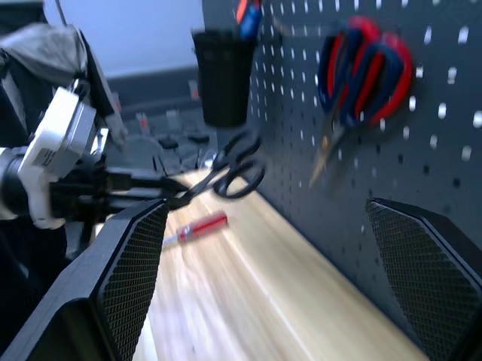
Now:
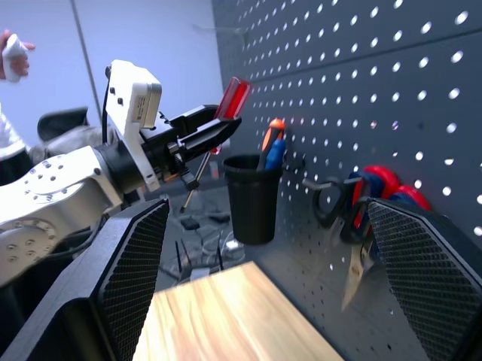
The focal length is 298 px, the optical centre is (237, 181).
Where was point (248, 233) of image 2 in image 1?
[220, 115]
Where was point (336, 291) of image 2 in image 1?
[304, 175]
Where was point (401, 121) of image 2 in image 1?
out of view
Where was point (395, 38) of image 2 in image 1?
out of view
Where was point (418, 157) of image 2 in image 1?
[403, 3]
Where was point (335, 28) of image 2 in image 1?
out of view
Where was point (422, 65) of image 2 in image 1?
out of view
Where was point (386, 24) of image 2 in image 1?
out of view
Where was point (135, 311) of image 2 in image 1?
on the gripper
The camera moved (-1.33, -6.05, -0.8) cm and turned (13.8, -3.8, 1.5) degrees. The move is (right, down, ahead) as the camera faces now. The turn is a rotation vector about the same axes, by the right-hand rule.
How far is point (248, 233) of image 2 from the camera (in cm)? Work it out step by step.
In image 1: (220, 115)
Lens distortion: small
With the camera's turn undone = (220, 115) rotated by (-13.8, 3.8, -1.5) degrees = (239, 188)
Parallax in y = 188 - 233 = -45 px
Pixels from centre = 188 - 181 = 7 px
Depth = (focal length * move down - pixels from centre * move ahead) / parallax = (298 * (-6.05) - 7 * (-0.8)) / (-45) = (-1802.9 - (-5.6)) / (-45) = -1797.3 / (-45) = 39.9 cm
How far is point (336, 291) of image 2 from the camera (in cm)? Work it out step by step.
In image 1: (304, 175)
Lens distortion: small
With the camera's turn undone = (304, 175) rotated by (-13.8, 3.8, -1.5) degrees = (328, 246)
Parallax in y = 246 - 291 = -45 px
Pixels from centre = 246 - 181 = 65 px
Depth = (focal length * move down - pixels from centre * move ahead) / parallax = (298 * (-6.05) - 65 * (-0.8)) / (-45) = (-1802.9 - (-52)) / (-45) = -1750.9 / (-45) = 38.9 cm
